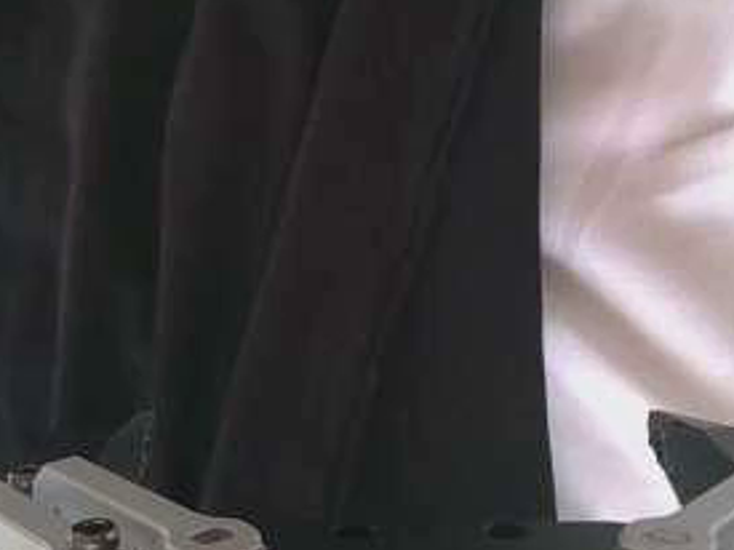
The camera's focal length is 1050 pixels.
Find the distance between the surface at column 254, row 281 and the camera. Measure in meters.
0.303
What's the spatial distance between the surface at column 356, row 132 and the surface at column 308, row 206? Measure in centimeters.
2.4
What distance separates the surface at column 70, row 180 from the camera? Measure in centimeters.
34.7
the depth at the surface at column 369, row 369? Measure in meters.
0.271
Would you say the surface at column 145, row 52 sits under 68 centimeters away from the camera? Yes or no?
yes
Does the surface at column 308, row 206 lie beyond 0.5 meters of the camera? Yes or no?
no
